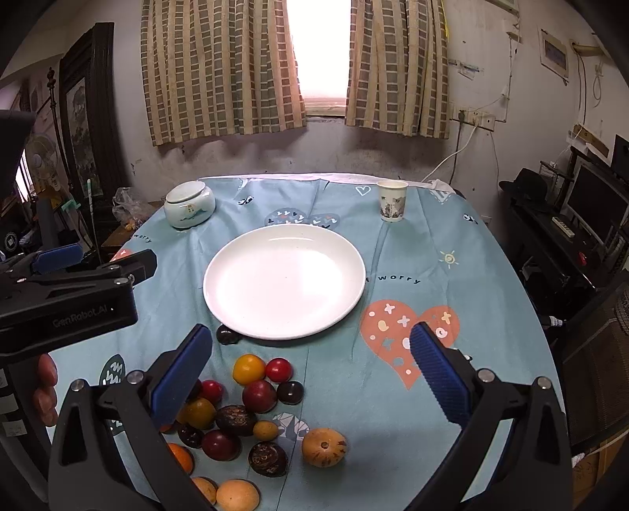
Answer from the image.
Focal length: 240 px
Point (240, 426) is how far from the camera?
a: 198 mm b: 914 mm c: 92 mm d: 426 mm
a: 198 mm
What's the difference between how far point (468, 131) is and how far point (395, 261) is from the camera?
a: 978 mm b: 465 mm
b: 465 mm
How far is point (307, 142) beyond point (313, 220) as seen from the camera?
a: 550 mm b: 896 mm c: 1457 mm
a: 550 mm
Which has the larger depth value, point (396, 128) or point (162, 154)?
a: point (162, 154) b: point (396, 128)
a: point (162, 154)
